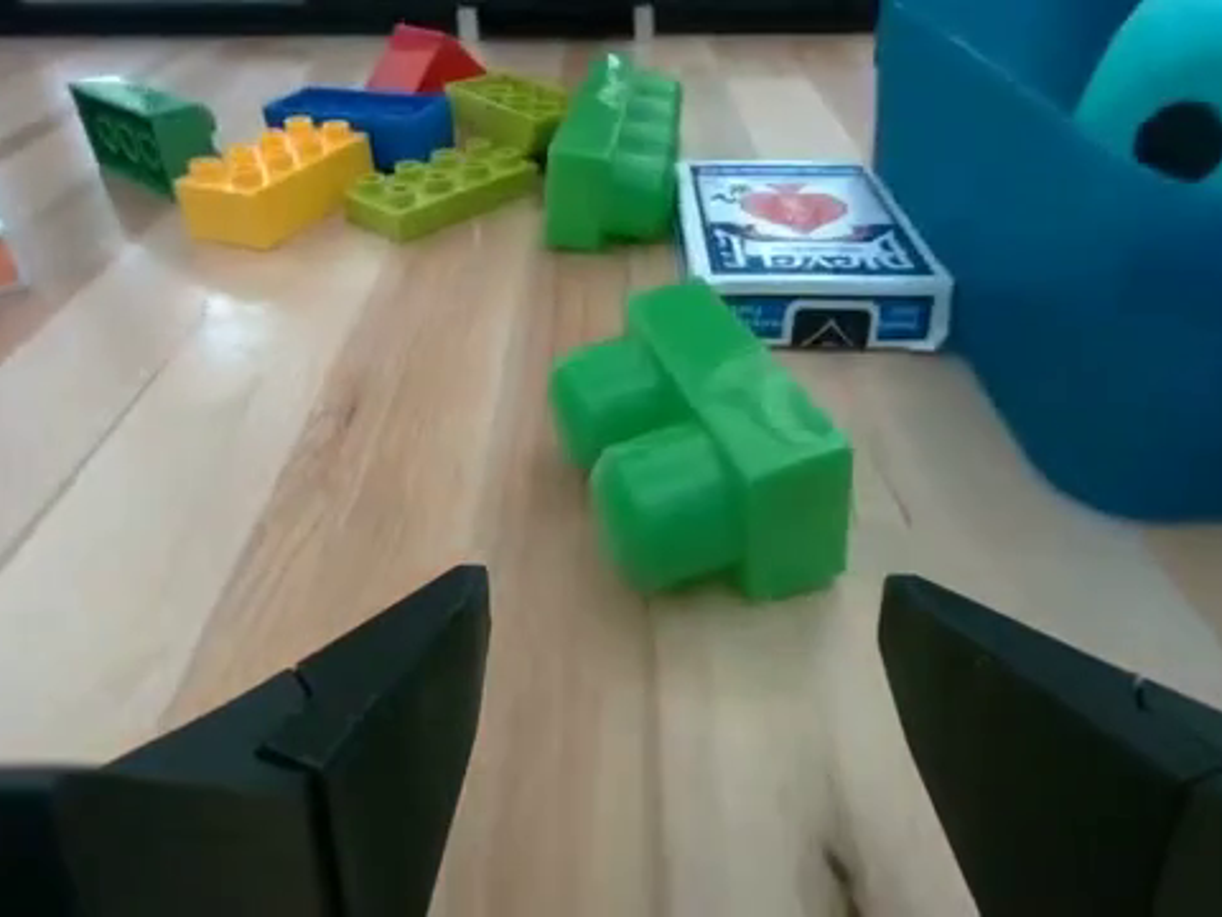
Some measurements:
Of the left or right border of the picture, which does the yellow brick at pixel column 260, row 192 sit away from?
Right
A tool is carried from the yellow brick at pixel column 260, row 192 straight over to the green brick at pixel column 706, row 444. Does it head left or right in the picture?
Right
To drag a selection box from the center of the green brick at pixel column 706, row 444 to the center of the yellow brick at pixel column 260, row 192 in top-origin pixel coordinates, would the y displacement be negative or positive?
Negative
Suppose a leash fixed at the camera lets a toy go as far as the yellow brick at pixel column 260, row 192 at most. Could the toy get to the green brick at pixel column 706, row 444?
Yes
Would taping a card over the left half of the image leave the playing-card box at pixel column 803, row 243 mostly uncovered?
Yes
